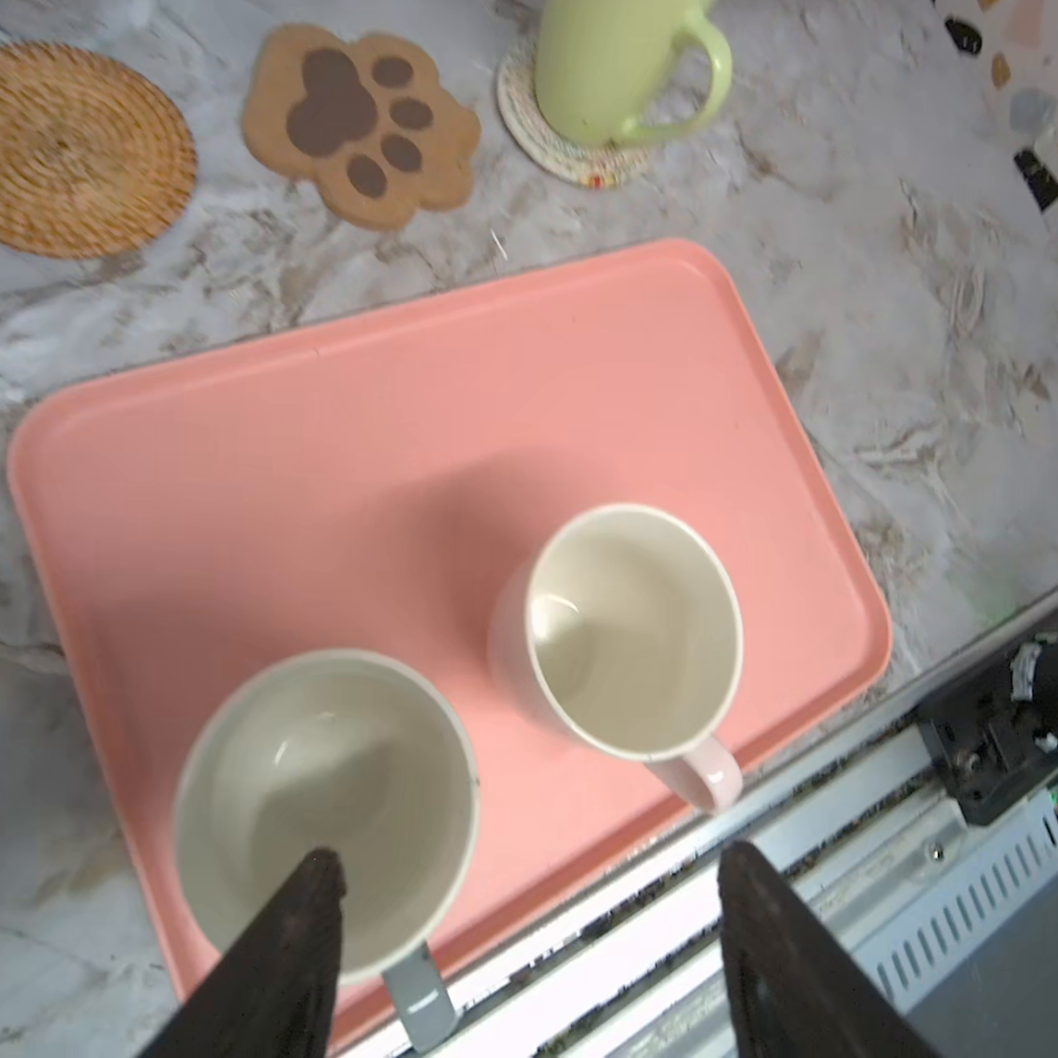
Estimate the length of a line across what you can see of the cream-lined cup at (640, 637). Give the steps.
Real size: about 8.6 cm
Edges: (519, 570), (735, 689)
Apparent size = sqrt((735 - 519)^2 + (689 - 570)^2) = 247 px
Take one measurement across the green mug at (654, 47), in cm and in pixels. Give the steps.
Real size: about 10.4 cm
Edges: (537, 47), (729, 47)
Apparent size = 729 - 537 = 192 px
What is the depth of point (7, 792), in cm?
23.2
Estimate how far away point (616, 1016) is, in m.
0.279
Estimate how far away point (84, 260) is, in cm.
28.3
